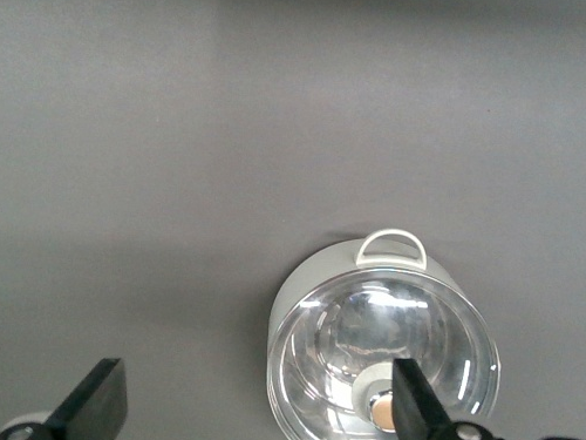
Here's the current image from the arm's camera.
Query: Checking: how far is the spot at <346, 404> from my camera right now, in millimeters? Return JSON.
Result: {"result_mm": 548}
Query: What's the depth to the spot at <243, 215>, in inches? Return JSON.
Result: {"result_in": 22.7}
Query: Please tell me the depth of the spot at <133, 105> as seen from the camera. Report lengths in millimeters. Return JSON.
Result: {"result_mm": 551}
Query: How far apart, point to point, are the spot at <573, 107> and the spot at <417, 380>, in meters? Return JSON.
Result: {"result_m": 0.548}
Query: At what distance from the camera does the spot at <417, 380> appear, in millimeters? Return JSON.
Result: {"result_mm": 135}
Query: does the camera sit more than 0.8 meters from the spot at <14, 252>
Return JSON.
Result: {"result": false}
